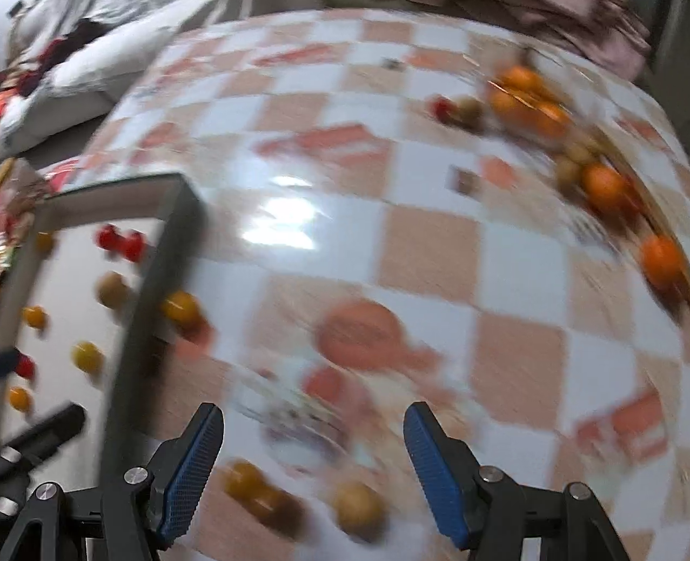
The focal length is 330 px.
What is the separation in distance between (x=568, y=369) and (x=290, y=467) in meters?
0.175

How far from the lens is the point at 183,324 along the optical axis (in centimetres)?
19.1

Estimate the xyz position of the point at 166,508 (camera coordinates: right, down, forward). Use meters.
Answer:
(-0.041, 0.053, 0.056)

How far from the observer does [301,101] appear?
0.280 m

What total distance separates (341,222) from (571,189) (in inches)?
7.15

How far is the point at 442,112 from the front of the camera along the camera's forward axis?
245mm

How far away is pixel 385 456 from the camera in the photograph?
157 millimetres

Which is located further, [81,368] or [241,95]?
[241,95]

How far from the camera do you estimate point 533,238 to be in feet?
0.663

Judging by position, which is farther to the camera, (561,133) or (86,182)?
(86,182)

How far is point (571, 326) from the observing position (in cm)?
17.5

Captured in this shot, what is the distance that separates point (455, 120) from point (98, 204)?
13.10 inches

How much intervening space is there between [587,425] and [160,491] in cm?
21.8

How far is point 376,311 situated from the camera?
191mm

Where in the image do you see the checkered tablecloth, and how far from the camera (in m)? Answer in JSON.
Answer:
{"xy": [429, 236], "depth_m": 0.208}

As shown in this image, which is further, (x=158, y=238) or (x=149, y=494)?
(x=158, y=238)

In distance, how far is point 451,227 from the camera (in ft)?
0.688

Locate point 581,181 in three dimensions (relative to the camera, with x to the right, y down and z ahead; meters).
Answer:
(0.183, -0.083, 0.202)
